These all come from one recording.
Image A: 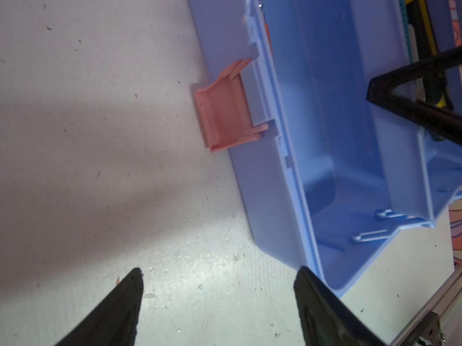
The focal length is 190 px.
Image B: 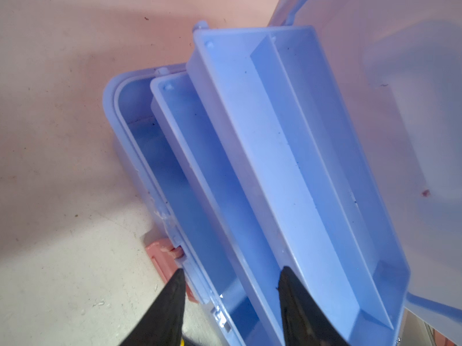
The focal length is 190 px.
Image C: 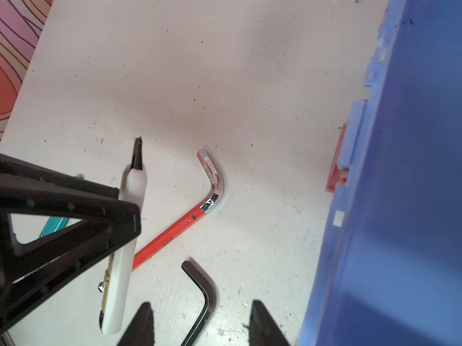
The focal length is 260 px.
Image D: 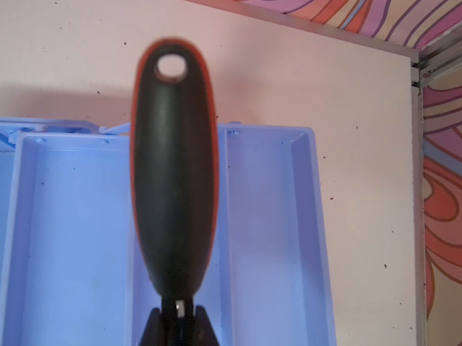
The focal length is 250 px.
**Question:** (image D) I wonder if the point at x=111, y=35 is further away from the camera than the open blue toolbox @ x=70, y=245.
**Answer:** Yes

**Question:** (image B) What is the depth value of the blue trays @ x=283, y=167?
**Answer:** Approx. 112 mm

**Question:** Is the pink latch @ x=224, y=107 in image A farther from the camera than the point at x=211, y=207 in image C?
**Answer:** No

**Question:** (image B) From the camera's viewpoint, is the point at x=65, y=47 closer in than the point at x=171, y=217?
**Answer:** No

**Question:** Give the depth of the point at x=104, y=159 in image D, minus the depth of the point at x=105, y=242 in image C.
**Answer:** 67 mm

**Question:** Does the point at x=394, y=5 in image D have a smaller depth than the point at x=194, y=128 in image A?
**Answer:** No

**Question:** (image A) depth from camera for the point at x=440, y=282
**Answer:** Approx. 430 mm

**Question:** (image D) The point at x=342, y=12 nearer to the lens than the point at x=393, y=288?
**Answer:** No

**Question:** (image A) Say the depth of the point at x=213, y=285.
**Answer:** Approx. 166 mm

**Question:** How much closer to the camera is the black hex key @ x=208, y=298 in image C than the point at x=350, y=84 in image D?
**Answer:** 158 mm

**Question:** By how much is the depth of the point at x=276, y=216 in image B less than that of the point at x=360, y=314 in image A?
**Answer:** 179 mm

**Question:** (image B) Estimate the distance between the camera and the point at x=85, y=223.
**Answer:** Approx. 157 mm

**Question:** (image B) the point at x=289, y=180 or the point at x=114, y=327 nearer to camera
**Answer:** The point at x=289, y=180

